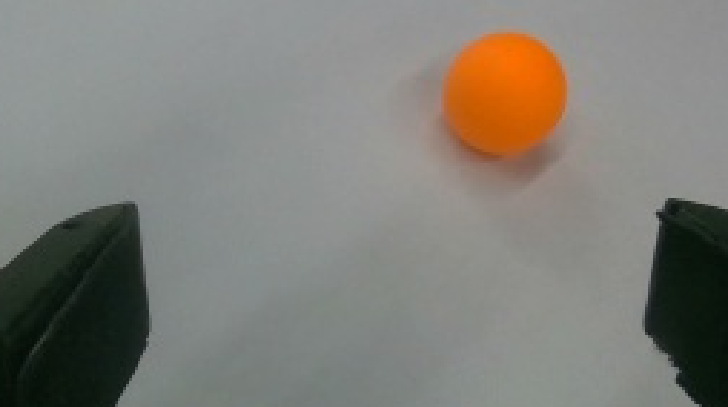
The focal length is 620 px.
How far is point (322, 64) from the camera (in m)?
0.23
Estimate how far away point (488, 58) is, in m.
0.19
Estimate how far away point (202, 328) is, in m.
0.17
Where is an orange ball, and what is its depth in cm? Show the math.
Position in the image: (505, 84)
Edges: (445, 93), (566, 93)
Size in pixels = 566 − 445 = 121 px
Actual size ≈ 3.7 cm
Depth = focal length × actual size / size in pixels = 620 × 3.7 / 121 = 19.0 cm
